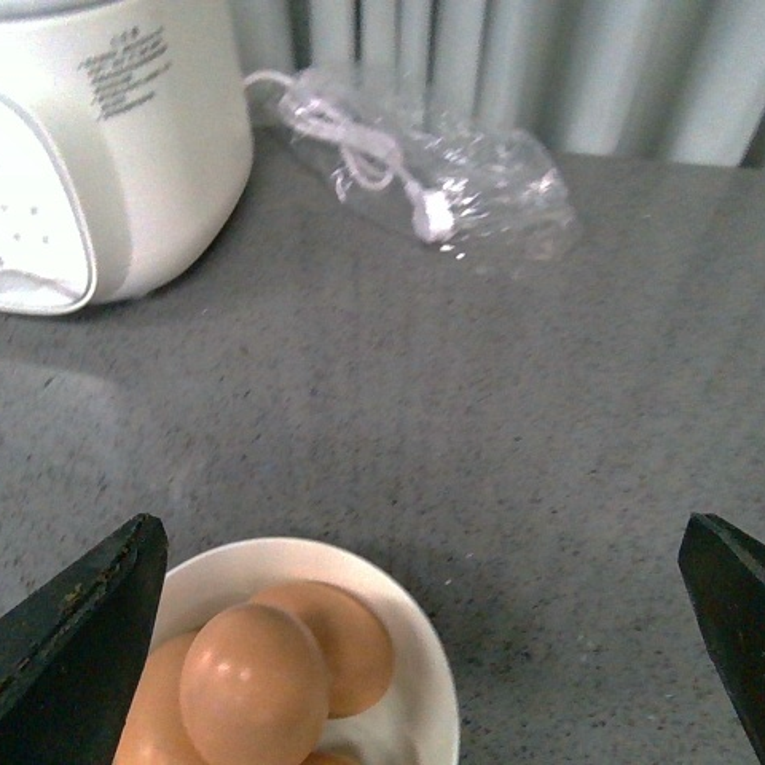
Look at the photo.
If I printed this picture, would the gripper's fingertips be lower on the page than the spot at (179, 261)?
yes

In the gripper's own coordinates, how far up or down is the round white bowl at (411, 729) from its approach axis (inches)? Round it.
down: 5 in

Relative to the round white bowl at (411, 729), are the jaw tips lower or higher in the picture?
higher

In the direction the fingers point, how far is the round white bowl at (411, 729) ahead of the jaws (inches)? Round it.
2 in

